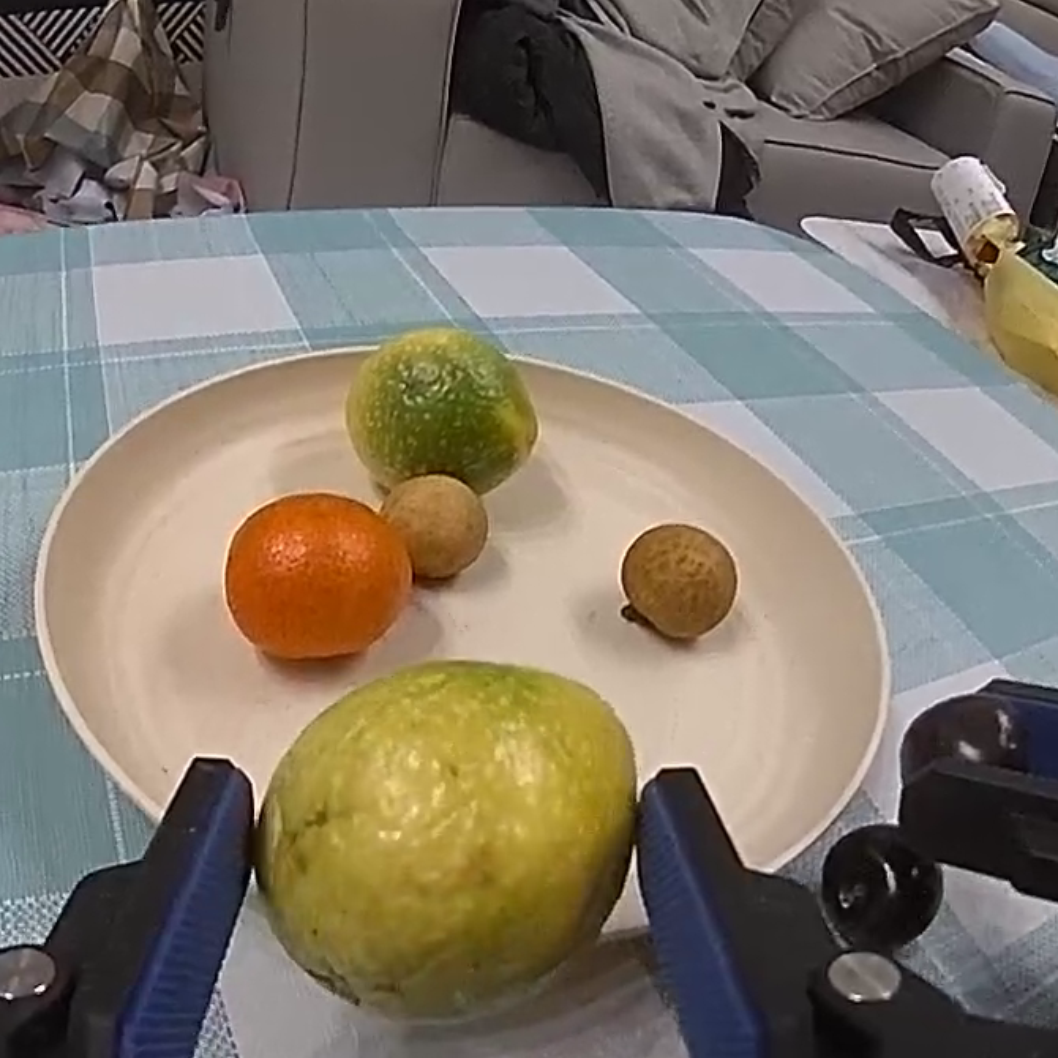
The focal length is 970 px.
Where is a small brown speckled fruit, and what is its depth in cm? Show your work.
Location: (679, 575)
Edges: (625, 554), (731, 607)
Span in the image = √((731 - 625)² + (607 - 554)²) = 119 px
Physical span ≈ 3.2 cm
Depth = focal length · physical span / span in the image = 970 · 3.2 / 119 = 26.1 cm
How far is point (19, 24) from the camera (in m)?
1.49
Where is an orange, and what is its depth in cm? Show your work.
Location: (319, 567)
Edges: (225, 576), (411, 576)
Span in the image = 411 - 225 = 186 px
Physical span ≈ 4.3 cm
Depth = focal length · physical span / span in the image = 970 · 4.3 / 186 = 22.4 cm
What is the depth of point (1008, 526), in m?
0.34
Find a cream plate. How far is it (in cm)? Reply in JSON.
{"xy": [776, 703], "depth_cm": 24.2}
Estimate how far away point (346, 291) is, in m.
0.42
